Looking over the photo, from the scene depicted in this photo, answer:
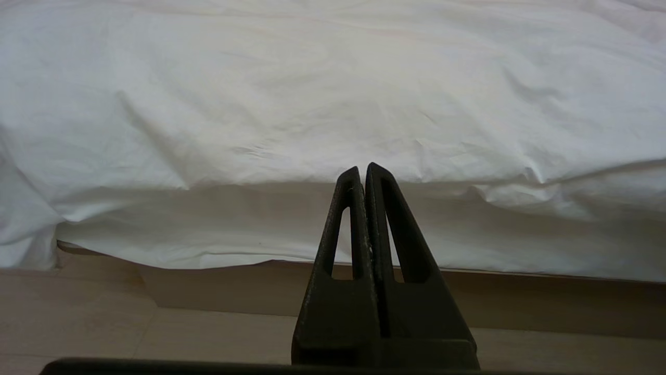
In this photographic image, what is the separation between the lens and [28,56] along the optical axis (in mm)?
412

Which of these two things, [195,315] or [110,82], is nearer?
[110,82]

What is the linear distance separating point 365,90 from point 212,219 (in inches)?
12.06

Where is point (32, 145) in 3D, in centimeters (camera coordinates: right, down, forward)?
(-34.5, -5.3, 38.5)

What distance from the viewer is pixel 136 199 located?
0.429 m

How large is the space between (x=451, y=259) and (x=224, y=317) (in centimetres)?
56.0

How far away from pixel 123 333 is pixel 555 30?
3.294 ft

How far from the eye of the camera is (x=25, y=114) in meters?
0.386

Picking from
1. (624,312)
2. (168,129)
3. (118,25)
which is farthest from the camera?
(624,312)

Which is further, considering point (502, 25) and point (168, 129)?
point (502, 25)

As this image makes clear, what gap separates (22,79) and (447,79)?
19.87 inches

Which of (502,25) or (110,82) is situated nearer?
(110,82)

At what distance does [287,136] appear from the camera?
39.3 centimetres

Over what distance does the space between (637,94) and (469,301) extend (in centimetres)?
51.0

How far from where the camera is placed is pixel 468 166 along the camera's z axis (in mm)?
385

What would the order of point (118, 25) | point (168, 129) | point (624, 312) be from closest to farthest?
1. point (168, 129)
2. point (118, 25)
3. point (624, 312)

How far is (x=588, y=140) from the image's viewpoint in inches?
14.59

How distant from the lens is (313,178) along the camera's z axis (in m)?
0.384

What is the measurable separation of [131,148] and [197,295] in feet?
1.617

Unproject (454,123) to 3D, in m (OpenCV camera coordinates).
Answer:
(0.137, -0.078, 0.388)

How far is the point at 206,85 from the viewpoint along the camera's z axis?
1.312ft

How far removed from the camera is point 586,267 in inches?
20.69

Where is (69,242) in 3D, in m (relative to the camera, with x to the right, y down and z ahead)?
(-0.452, 0.088, 0.574)
